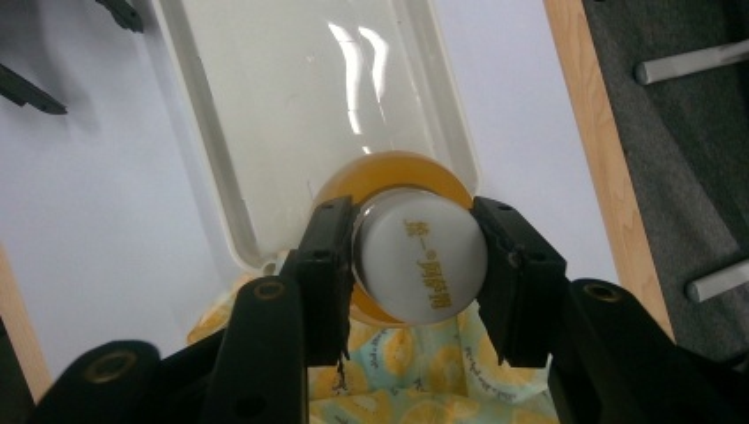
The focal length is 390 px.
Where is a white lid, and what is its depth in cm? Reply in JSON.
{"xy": [419, 244], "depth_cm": 8.9}
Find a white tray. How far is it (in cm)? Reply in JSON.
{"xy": [318, 83], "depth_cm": 32.1}
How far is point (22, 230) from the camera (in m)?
0.27
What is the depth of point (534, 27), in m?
0.38
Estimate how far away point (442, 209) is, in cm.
9.0
